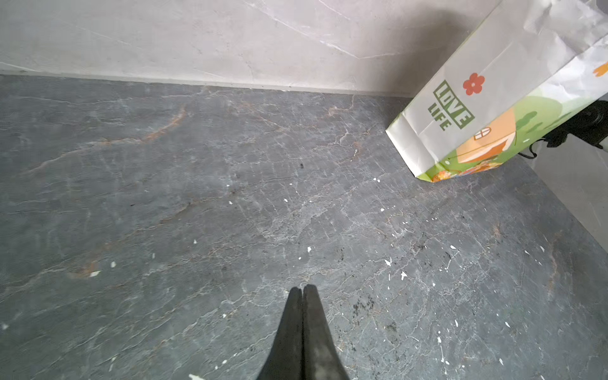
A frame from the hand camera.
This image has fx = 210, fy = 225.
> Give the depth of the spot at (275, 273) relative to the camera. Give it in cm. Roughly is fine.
About 24 centimeters.
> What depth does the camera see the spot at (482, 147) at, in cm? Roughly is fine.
About 34 centimeters.
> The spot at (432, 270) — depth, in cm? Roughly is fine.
About 30 centimeters.
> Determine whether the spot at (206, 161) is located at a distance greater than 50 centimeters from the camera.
No.
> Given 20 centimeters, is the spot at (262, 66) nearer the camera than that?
No.
